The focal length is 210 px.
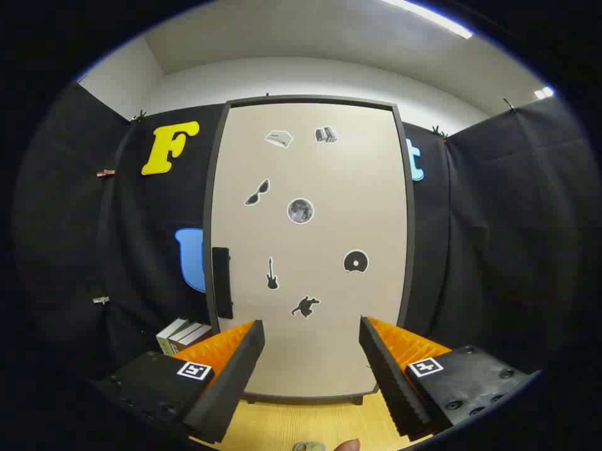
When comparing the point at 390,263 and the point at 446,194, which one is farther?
the point at 446,194

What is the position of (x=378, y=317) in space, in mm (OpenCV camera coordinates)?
(123, 170, 282)

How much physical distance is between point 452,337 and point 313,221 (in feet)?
3.382

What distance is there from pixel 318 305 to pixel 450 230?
2.702 feet

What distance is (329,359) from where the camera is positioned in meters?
0.281

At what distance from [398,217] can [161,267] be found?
0.797m

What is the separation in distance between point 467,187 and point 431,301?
2.105ft

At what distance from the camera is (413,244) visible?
0.285 metres

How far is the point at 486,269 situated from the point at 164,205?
1.368 metres

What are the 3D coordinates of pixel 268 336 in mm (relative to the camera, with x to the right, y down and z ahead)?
(-56, 204, 283)

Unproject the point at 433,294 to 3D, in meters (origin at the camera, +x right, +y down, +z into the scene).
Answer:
(0.608, 0.360, 0.760)

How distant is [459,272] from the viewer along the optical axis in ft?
2.342

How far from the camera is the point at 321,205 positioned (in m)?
0.296

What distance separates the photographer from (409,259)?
284mm

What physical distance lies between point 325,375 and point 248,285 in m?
0.246

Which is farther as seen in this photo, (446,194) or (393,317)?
(446,194)

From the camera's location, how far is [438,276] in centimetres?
76.1

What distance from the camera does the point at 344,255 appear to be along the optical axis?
0.291 metres

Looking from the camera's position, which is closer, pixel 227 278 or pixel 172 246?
pixel 227 278

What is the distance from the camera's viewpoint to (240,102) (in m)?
0.305

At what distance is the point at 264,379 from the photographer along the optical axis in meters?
0.279
